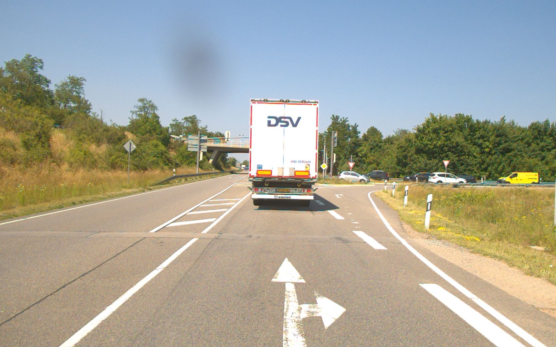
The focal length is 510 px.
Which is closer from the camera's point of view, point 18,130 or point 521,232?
point 521,232

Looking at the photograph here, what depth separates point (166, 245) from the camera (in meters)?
9.79

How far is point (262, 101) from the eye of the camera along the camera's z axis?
741 inches

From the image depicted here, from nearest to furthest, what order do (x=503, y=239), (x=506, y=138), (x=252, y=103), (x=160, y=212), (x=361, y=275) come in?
(x=361, y=275) → (x=503, y=239) → (x=160, y=212) → (x=252, y=103) → (x=506, y=138)

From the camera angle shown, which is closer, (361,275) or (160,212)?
(361,275)

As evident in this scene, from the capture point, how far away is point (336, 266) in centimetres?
807

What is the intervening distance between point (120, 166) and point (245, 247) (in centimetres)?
4169

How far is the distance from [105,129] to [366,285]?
58163 millimetres

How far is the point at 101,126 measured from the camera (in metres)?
60.6

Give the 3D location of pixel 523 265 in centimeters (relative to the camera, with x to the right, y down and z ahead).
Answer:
(409, 146, 837)

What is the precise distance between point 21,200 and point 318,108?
12034 mm

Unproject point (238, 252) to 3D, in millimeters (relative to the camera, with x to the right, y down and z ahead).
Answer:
(-713, 1376, 9232)

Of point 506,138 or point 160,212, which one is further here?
point 506,138

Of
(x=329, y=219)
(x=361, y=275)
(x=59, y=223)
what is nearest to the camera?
(x=361, y=275)

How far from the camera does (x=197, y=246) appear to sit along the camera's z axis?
974 cm

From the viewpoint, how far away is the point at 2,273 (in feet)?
23.9

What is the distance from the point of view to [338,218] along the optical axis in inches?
645

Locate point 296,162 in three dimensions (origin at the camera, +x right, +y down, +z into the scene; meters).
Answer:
(0.69, -0.37, 18.68)

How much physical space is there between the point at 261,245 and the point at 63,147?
116 ft

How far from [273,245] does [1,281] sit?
487 cm

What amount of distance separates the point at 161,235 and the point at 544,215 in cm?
1014

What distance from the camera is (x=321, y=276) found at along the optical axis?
7.38m

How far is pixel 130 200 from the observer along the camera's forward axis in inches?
917
